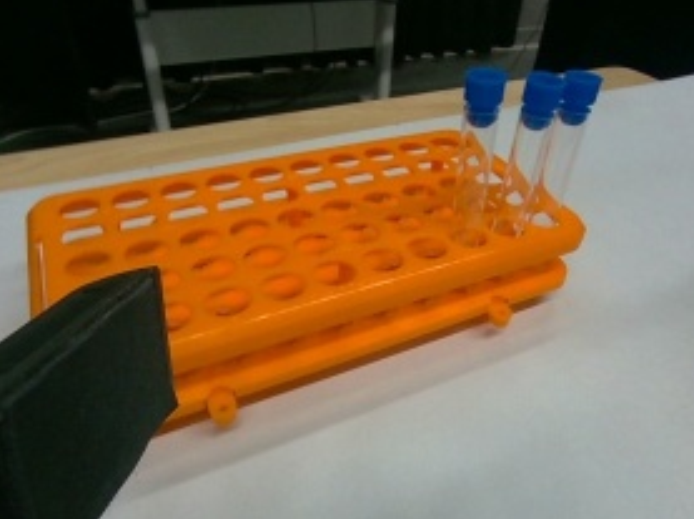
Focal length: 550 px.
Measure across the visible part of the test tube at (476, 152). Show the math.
Real size ≈ 7.9 cm
Edges: (464, 244), (488, 67)
Apparent size = √((488 - 464)² + (244 - 67)²) = 179 px
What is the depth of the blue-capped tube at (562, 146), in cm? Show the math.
Real size ≈ 7.0 cm
Edges: (540, 223), (585, 72)
Apparent size = √((585 - 540)² + (223 - 72)²) = 158 px
Distance from the camera = focal length · real size / apparent size = 550 · 7.0 / 158 = 24.4 cm
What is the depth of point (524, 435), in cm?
22.8
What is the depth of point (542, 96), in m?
0.22
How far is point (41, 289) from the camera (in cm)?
20.9
